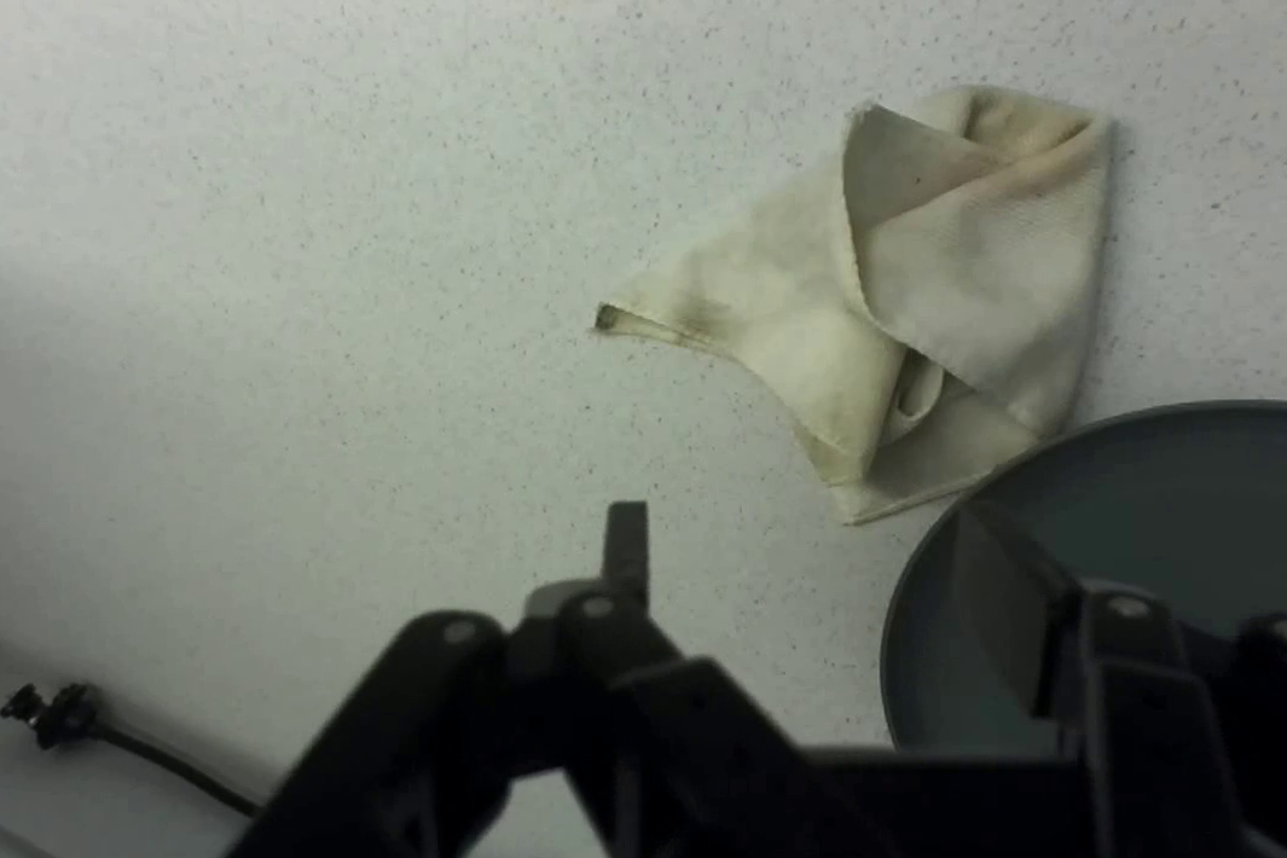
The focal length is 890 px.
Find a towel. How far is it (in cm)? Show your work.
Pixel: (897, 288)
Opposite edges: (809, 168), (1022, 451)
Size in pixels = sqrt((1022 - 809)^2 + (451 - 168)^2) = 354 px
True size: about 14.7 cm
Depth = focal length * true size / size in pixels = 890 * 14.7 / 354 = 37.0 cm
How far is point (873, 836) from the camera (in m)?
0.074
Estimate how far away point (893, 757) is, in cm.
9.8
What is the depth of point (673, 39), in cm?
36.9
